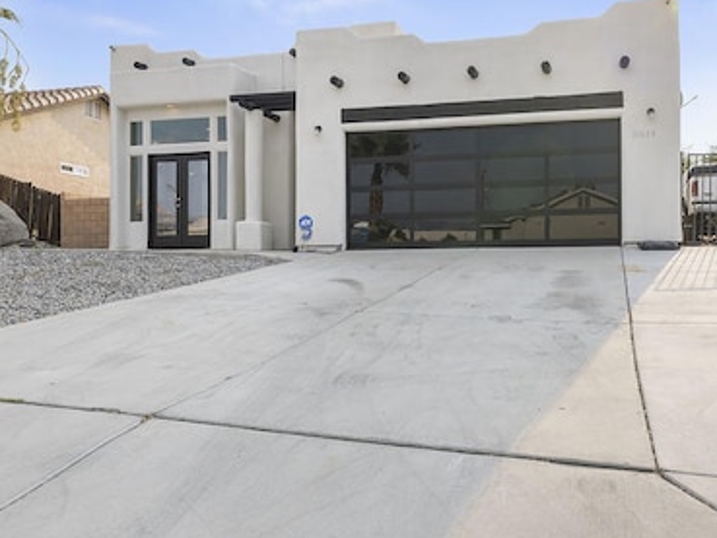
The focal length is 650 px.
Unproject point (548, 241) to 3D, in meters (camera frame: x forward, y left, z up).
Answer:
(12.48, -3.76, 0.54)

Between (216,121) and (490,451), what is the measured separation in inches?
533

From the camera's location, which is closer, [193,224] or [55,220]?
[193,224]

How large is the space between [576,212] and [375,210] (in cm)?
416

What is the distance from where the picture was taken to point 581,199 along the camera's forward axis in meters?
12.3

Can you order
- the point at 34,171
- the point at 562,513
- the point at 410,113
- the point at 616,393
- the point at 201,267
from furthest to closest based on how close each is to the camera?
the point at 34,171, the point at 410,113, the point at 201,267, the point at 616,393, the point at 562,513

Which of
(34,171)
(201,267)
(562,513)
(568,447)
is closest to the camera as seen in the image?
(562,513)

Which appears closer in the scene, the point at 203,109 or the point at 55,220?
the point at 203,109

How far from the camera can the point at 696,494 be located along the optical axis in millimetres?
2574

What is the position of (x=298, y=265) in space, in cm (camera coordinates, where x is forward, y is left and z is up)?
(1129, 98, 7)

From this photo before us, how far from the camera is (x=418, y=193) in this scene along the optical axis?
13.5 m

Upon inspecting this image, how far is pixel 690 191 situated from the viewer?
14631 millimetres

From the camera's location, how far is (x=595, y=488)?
2.70m

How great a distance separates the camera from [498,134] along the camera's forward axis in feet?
42.3

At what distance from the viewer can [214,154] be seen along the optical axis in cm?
1536

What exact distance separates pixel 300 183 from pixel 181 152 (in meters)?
3.31

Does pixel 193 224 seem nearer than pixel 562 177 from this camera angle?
No

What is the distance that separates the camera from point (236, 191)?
15093 millimetres

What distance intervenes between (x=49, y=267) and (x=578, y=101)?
945cm

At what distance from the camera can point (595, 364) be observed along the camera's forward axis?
14.8 ft

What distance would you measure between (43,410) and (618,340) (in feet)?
13.5

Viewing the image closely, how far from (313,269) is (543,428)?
748cm

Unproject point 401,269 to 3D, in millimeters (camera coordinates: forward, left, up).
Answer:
(10244, -697, 1)
